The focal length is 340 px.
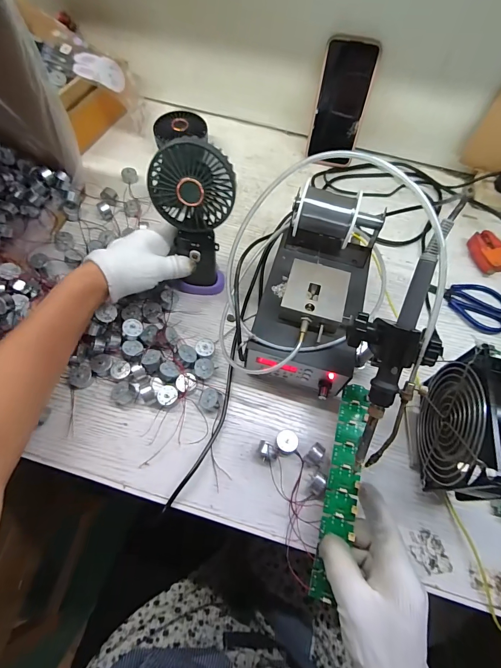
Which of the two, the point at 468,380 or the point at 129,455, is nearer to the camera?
the point at 468,380

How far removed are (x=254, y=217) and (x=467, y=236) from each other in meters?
0.335

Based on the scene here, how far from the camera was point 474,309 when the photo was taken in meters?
0.457

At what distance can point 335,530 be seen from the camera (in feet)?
1.011

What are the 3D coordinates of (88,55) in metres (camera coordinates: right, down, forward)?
(-0.254, -0.436, 0.526)

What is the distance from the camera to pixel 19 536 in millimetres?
481

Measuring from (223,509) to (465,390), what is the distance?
25.6cm

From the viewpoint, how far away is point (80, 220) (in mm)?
506

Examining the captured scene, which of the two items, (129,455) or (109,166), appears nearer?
(129,455)

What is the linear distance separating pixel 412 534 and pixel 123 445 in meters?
0.310

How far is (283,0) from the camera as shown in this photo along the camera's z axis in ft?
1.722

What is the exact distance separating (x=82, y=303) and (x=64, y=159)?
26.0 cm

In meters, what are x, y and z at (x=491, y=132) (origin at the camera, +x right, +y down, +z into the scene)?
(0.370, -0.309, 0.516)

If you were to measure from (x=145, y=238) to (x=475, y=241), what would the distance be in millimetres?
475

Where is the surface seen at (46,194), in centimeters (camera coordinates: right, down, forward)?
(-29.8, -20.3, 49.0)

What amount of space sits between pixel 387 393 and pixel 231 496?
0.626ft

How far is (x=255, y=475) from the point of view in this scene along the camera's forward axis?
1.169 ft

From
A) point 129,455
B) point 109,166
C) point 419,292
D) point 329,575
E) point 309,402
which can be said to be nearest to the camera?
point 419,292

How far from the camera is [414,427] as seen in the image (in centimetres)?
37.6

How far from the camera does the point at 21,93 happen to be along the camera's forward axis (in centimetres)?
39.8

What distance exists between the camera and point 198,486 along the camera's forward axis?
34.7 centimetres

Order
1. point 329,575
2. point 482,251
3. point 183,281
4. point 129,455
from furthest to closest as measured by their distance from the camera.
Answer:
point 482,251, point 183,281, point 129,455, point 329,575

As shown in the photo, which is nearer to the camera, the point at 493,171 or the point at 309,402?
the point at 309,402
